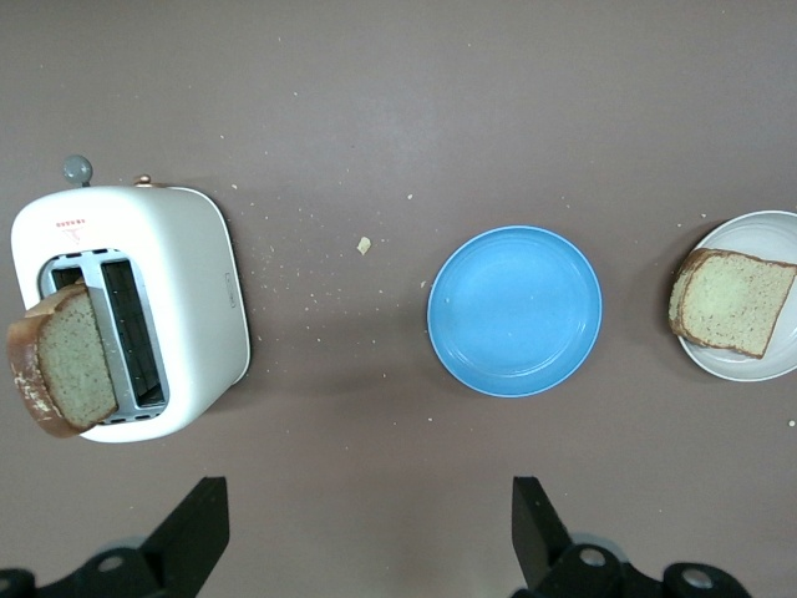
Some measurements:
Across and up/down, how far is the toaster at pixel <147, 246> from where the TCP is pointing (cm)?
19.9 cm left / 9.0 cm up.
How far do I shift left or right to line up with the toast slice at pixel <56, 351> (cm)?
24.6 cm left.
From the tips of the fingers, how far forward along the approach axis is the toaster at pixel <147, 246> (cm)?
About 23.7 cm.
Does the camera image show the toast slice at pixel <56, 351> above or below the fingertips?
Above.
